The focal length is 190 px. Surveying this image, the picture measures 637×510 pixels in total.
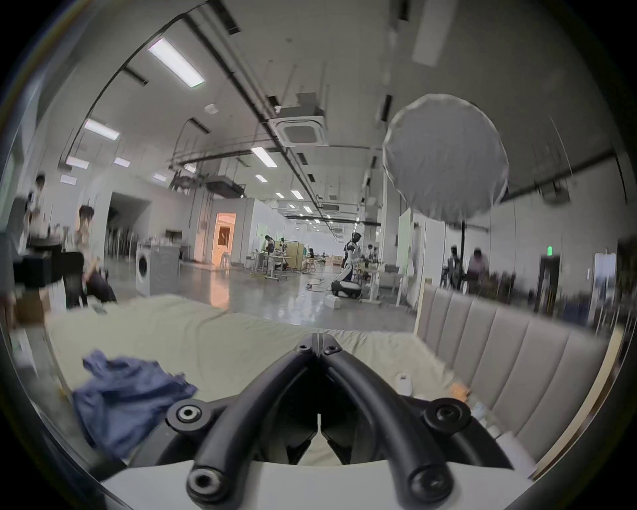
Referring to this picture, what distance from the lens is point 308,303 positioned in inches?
122.33

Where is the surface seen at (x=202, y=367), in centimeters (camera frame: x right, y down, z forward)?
(-44.9, 43.1, 55.5)

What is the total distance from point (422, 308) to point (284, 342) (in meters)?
0.882

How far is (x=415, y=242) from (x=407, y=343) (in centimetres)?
336.5

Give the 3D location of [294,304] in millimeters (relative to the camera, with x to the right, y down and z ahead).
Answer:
(-407, 811, 3048)

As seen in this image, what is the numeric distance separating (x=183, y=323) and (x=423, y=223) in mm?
3808

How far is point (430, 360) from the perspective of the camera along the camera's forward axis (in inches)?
25.78

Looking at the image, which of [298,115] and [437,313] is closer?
[437,313]

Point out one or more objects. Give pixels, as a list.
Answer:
- crumpled blue shirt [128, 389]

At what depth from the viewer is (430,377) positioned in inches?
21.58

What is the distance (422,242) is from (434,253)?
658 mm

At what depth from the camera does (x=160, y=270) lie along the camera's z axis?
2.158m

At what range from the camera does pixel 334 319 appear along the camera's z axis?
2.453m

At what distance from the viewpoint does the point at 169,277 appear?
232.0cm

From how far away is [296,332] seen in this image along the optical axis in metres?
0.987

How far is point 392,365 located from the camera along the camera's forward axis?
2.172 feet

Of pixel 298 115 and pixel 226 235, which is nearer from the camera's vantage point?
pixel 298 115
